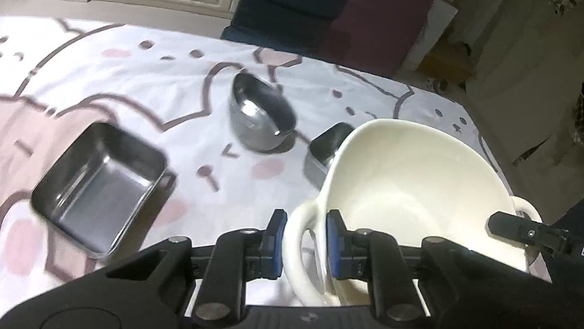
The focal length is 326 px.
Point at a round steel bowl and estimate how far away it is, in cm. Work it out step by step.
Pixel: (262, 114)
Edge pixels: (228, 109), (296, 116)
Size in the image = sqrt((296 - 228)**2 + (116 - 109)**2) = 68 px
Actual size ~ 9.2 cm
Depth = focal length * actual size / size in the image = 326 * 9.2 / 68 = 44.1 cm
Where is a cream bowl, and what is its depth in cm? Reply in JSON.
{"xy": [414, 184], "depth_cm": 22.0}
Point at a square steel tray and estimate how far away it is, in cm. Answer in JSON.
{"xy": [102, 193], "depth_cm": 29.9}
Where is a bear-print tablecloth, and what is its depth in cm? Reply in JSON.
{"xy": [49, 68], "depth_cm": 36.1}
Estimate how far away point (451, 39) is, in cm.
296.6
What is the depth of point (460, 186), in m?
0.221
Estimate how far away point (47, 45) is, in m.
0.383
